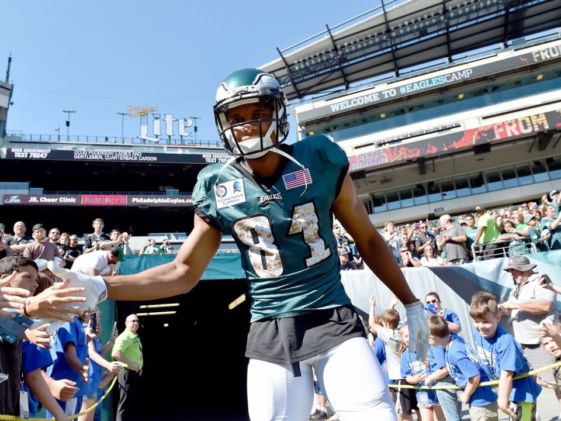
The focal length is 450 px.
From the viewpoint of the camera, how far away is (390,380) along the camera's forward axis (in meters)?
6.87

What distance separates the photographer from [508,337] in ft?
16.0

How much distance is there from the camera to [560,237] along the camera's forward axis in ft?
34.3

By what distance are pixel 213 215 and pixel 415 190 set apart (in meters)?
35.9

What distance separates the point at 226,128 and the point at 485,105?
37.9 metres

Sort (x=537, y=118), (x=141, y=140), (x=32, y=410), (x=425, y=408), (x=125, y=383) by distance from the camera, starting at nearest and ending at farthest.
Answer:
(x=32, y=410) < (x=425, y=408) < (x=125, y=383) < (x=537, y=118) < (x=141, y=140)

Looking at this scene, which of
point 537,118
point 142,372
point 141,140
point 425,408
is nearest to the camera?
point 425,408

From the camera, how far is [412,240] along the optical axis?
12276 millimetres

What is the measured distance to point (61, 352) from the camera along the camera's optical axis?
5.03m

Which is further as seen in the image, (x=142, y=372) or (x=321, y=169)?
(x=142, y=372)

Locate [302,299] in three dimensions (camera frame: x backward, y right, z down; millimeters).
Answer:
(-2132, 104, 421)

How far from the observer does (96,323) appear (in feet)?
24.8

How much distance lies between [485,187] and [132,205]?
2873cm

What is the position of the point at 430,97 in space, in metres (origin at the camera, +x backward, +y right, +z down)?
(-37.06, 12.46, -9.36)

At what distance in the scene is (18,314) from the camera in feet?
7.38

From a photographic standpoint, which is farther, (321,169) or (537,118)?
(537,118)

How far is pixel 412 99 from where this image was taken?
37.4 meters

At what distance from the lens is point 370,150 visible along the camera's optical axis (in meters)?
36.8

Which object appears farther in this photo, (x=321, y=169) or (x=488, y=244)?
(x=488, y=244)

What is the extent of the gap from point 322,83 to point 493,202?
58.8 ft

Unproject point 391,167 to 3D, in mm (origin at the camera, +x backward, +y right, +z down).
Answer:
(-35993, 8950, -3450)

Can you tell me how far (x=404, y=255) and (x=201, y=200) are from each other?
8.76 meters

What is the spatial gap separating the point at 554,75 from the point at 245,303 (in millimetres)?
32070
